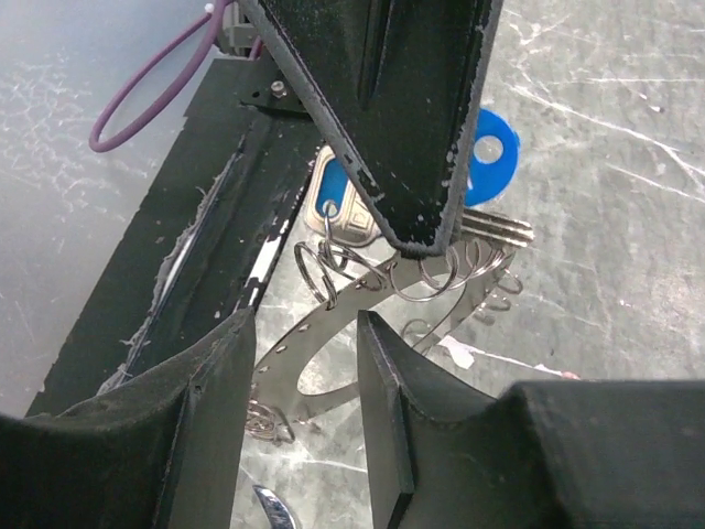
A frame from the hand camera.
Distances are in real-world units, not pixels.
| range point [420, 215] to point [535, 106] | 278 millimeters. |
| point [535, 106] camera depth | 341 millimeters. |
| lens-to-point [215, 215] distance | 338 millimeters. |
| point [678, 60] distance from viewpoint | 340 millimeters. |
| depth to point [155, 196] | 351 millimeters. |
